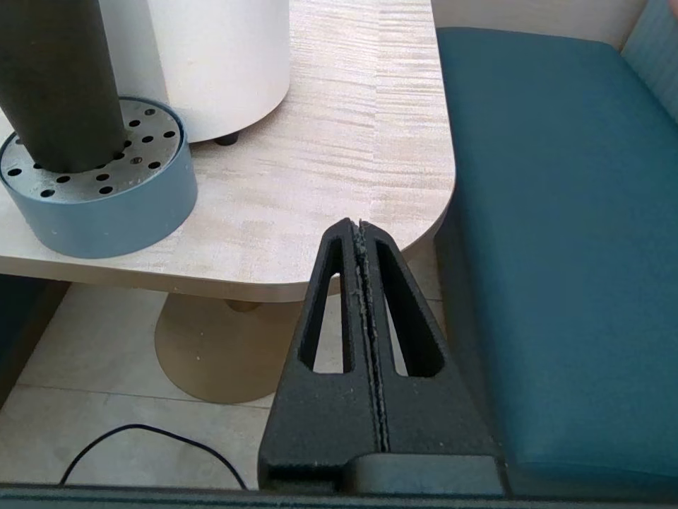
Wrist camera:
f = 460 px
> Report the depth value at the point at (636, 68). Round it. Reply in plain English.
The camera sees the point at (636, 68) at a depth of 47 in.
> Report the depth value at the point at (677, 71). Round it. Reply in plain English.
The camera sees the point at (677, 71) at a depth of 41 in.
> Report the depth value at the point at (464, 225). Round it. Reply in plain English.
The camera sees the point at (464, 225) at a depth of 33 in.
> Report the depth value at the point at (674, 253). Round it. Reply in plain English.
The camera sees the point at (674, 253) at a depth of 30 in.
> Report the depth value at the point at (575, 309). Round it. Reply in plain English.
The camera sees the point at (575, 309) at a depth of 27 in.
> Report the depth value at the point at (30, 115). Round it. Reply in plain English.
The camera sees the point at (30, 115) at a depth of 10 in.
